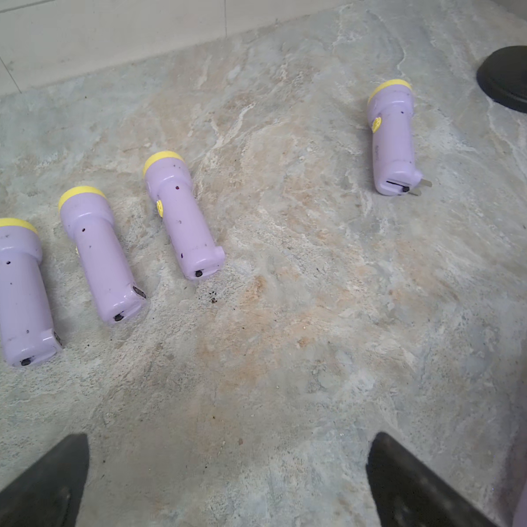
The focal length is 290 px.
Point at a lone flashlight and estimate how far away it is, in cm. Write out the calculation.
Location: (392, 138)
Endpoints: (387, 80), (400, 195)
Size in pixels = sqrt((400 - 387)^2 + (195 - 80)^2) = 116 px
Real size ≈ 12.4 cm
Distance = focal length * real size / size in pixels = 290 * 12.4 / 116 = 31.0 cm
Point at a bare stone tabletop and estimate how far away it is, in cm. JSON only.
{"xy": [274, 342], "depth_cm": 24.2}
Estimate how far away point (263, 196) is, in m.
0.310
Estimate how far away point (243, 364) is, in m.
0.235
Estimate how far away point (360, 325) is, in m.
0.246
